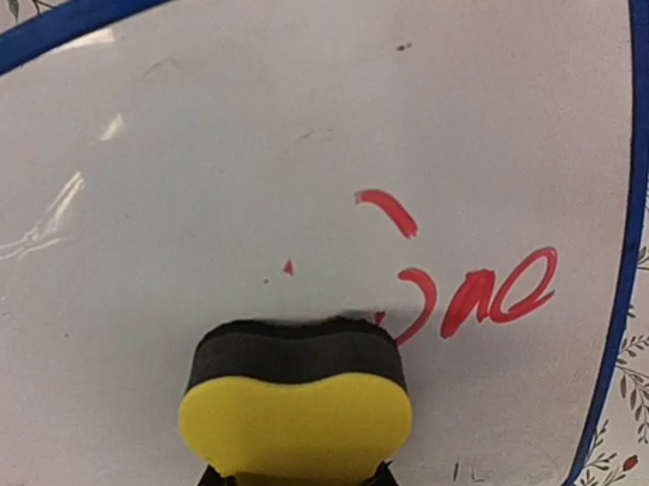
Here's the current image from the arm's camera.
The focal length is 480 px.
[INFO] sideways and up-down TCP shift to the whiteboard at (x=390, y=133): Right: 1 cm; up: 7 cm
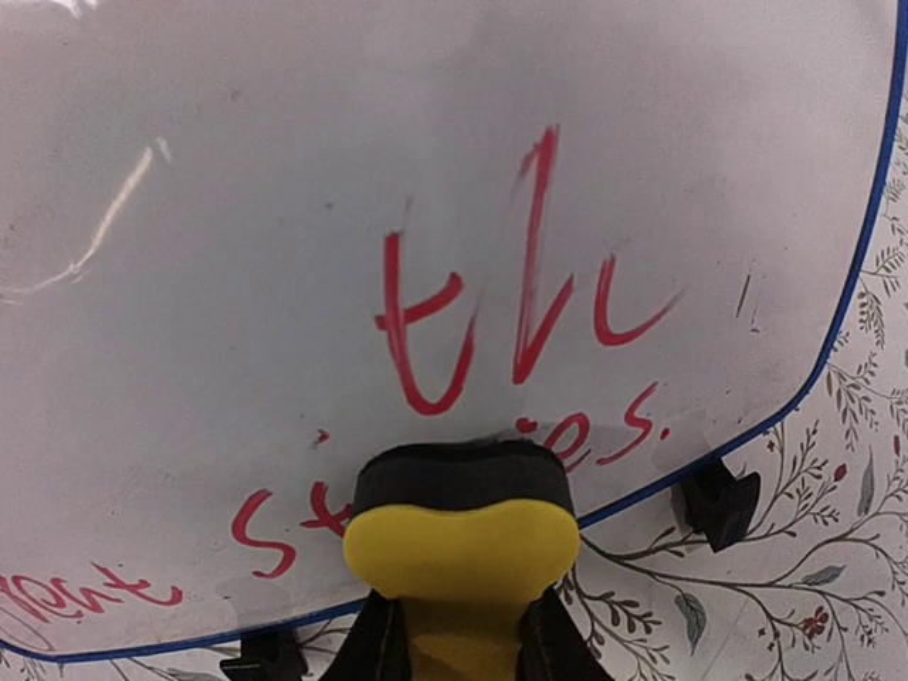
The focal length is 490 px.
[INFO] sideways and up-down TCP shift to the whiteboard at (x=317, y=234): Left: 2 cm; up: 7 cm
